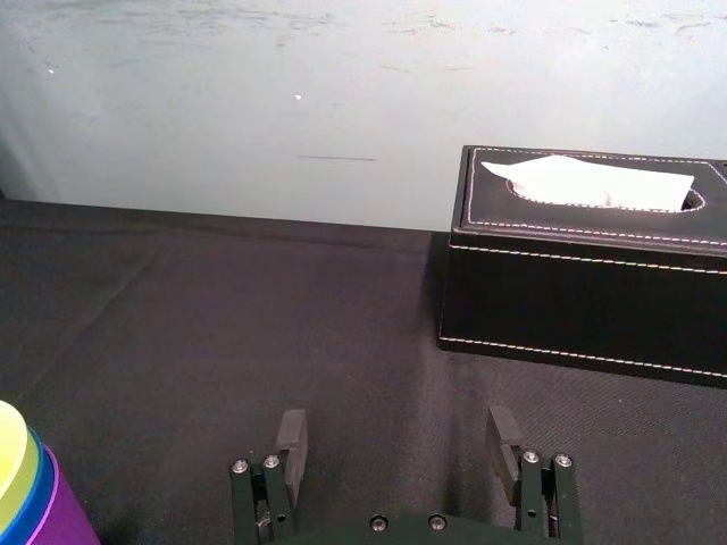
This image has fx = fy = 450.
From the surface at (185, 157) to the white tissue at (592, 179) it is 25.4 in.
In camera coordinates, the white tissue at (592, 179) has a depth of 10.7 in.
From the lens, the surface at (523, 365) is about 11.5 in away.
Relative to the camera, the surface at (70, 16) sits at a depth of 24.6 in.
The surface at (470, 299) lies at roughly 10.7 in from the camera.
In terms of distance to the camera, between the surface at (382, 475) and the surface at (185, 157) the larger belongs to the surface at (185, 157).
